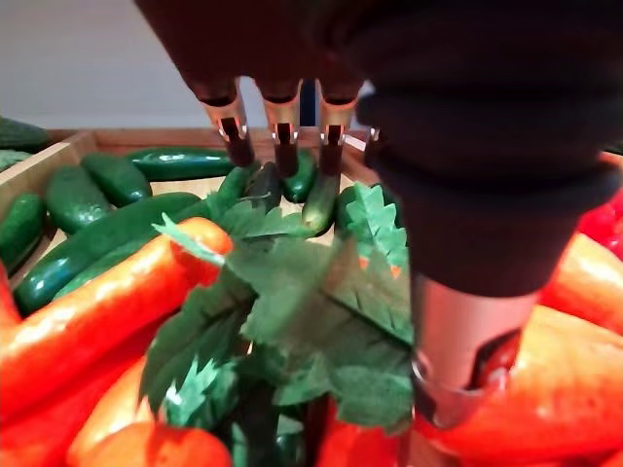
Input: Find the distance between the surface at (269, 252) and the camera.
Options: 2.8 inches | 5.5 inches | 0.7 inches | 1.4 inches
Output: 5.5 inches
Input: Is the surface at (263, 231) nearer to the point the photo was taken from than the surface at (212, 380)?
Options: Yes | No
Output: No
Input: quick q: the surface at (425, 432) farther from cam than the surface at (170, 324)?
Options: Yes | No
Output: No
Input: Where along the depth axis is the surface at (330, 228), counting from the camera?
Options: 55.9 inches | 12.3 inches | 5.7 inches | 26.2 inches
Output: 12.3 inches
